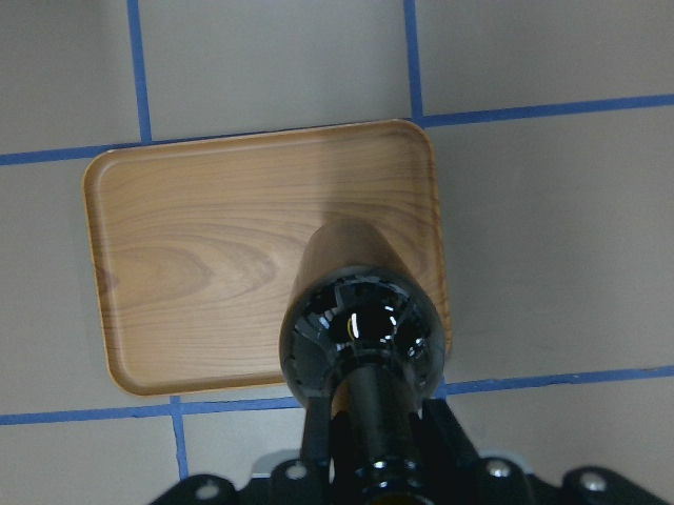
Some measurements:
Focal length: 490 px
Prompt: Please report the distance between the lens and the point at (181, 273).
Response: About 0.445 m.

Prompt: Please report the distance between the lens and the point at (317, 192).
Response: About 0.437 m.

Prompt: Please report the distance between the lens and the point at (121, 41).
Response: About 0.435 m.

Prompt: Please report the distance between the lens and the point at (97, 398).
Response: About 0.457 m.

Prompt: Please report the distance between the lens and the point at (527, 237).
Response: About 0.439 m.

